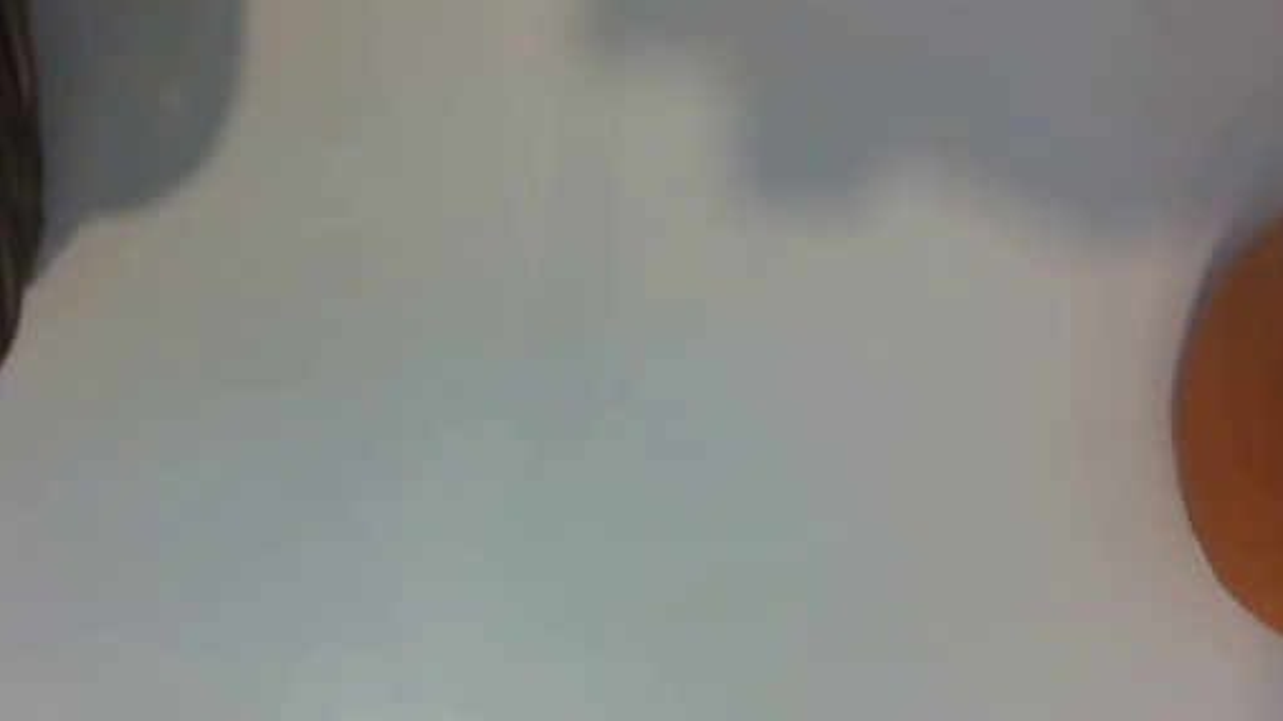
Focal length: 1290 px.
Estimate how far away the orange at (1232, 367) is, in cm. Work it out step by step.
Real size ≈ 6.2 cm
Opposite edges: (1232, 228), (1232, 595)
Size in the image = 595 − 228 = 367 px
Depth = focal length × real size ÷ size in the image = 1290 × 6.2 ÷ 367 = 21.8 cm
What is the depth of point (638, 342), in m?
0.226
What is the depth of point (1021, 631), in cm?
22.6
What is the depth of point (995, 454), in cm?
22.5
